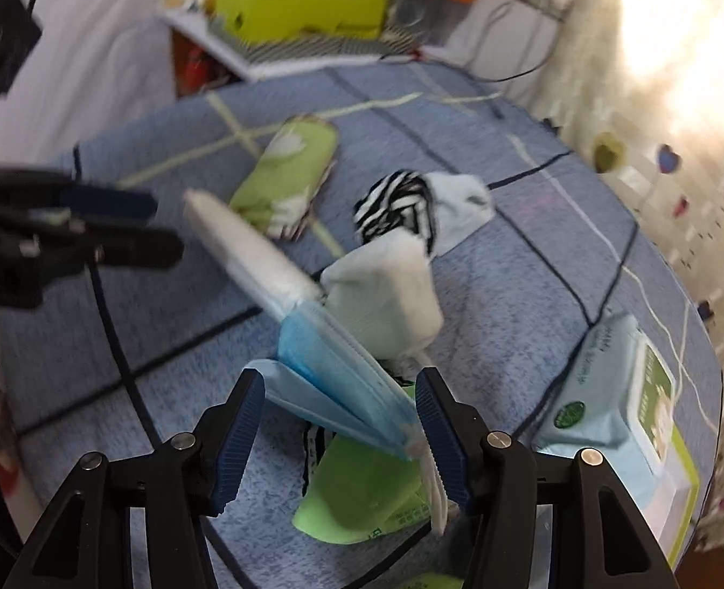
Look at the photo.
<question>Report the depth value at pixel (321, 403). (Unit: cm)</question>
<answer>roughly 13.0 cm</answer>
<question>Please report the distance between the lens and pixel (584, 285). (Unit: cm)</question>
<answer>roughly 27.2 cm</answer>
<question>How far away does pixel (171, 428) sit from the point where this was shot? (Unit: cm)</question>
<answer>roughly 14.5 cm</answer>
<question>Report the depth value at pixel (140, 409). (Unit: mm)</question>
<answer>roughly 144 mm</answer>
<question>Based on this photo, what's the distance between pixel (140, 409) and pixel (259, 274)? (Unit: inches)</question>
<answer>roughly 4.0 in</answer>
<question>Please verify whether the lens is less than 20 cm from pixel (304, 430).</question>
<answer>yes</answer>
